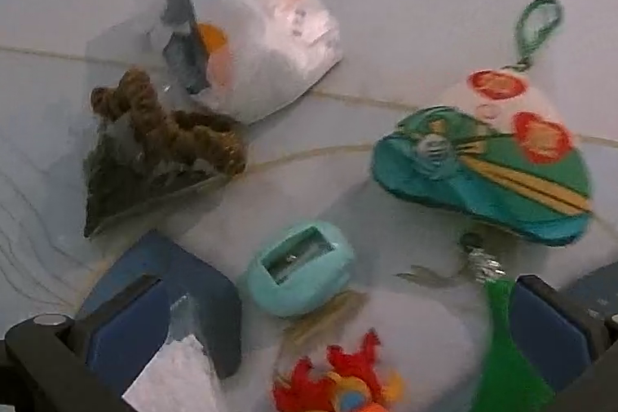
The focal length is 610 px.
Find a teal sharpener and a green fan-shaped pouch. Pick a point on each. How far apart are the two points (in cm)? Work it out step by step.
Teal sharpener: pixel (297, 267), depth ~ 20.8 cm
Green fan-shaped pouch: pixel (484, 166), depth ~ 20.7 cm
Difference across the image ~ 7.4 cm
Depth difference = 20.8 - 20.7 = 0.1 cm
Distance = sqrt(difference across the image**2 + depth difference**2) = sqrt(7.4**2 + 0.1**2) = 7.4 cm
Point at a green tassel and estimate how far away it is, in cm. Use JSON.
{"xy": [500, 401], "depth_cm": 18.6}
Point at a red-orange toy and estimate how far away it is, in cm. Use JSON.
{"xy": [337, 410], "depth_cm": 18.1}
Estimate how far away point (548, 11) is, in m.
0.30
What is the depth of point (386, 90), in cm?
28.1
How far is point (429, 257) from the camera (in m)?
0.23
